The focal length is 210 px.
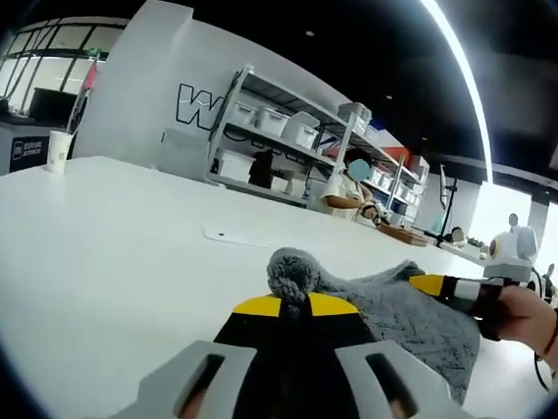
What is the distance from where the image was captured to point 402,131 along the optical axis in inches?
139.58

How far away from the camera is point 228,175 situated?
2.167m

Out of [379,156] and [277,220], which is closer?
[277,220]

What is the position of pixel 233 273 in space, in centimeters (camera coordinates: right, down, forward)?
(-5.4, 7.5, 23.4)

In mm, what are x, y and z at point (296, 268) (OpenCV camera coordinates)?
(10, 35, 120)

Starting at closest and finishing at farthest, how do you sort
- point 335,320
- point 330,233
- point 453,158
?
point 335,320
point 330,233
point 453,158

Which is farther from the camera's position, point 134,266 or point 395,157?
point 395,157

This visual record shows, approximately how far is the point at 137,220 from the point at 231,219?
23.0 cm

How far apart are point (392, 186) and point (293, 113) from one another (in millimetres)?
2163

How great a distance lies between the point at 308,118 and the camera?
2.153 metres

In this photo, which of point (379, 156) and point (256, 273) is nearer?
point (256, 273)

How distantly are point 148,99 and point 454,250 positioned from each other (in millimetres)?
4335

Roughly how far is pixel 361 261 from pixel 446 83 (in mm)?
2996

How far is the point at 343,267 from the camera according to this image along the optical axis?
373mm

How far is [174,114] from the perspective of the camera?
2.037 m

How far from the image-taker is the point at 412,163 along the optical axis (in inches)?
164.10

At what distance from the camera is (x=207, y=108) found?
221.0cm

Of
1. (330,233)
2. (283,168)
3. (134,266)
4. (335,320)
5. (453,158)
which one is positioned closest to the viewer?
(335,320)

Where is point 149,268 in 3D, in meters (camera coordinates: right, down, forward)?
(-0.130, 0.060, 0.173)

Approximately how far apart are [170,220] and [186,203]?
14.4 cm

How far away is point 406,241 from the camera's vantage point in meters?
1.042

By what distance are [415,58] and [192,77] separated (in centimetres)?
273.9

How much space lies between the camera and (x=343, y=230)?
0.850 m
